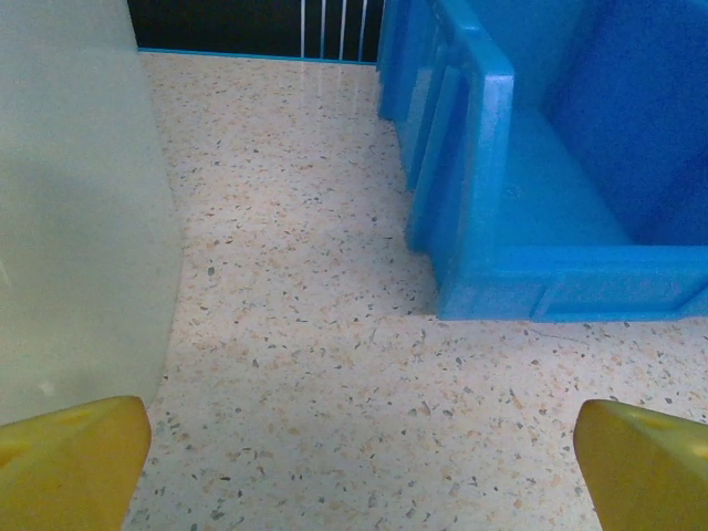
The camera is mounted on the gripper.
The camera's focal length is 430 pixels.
[request] distance from camera to the surface at x=189, y=511, in centimetres? Round it.
[reply] 14 centimeters
[request] distance from camera to the surface at x=1, y=153, in centimetres? Round it.
[reply] 8 centimeters
[request] distance from camera to the surface at x=227, y=79, in centimetres? Round it.
[reply] 35 centimeters
[request] distance from camera to the surface at x=350, y=107, in centimetres? Round it.
[reply] 33 centimeters
[request] distance from camera to the surface at x=638, y=499, in centimetres? Round it.
[reply] 7 centimeters
[request] distance from camera to the surface at x=553, y=200, in centimetres? Round it.
[reply] 27 centimeters
[request] In the actual world, the surface at x=227, y=79 is how far from the surface at x=1, y=153, in centimetres? Round it.
[reply] 30 centimeters
